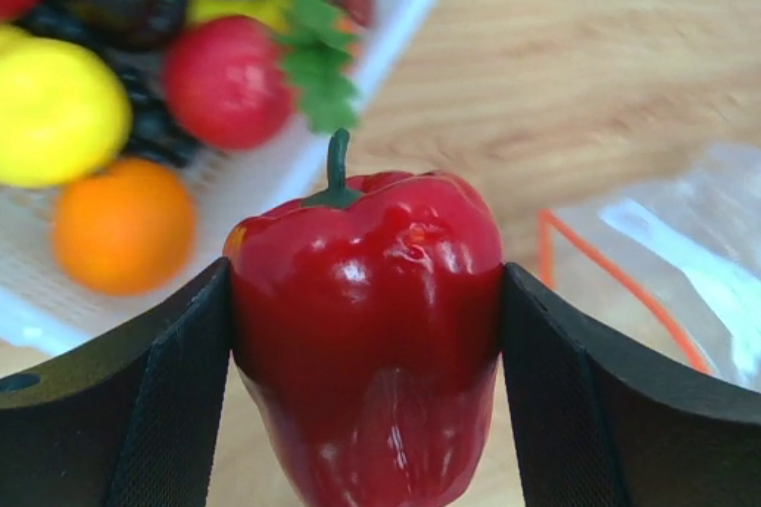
The true width of the glossy red pepper located at x=368, y=280 is 2.6 inches.
Looking through the camera, the glossy red pepper located at x=368, y=280 is about 4.7 inches away.
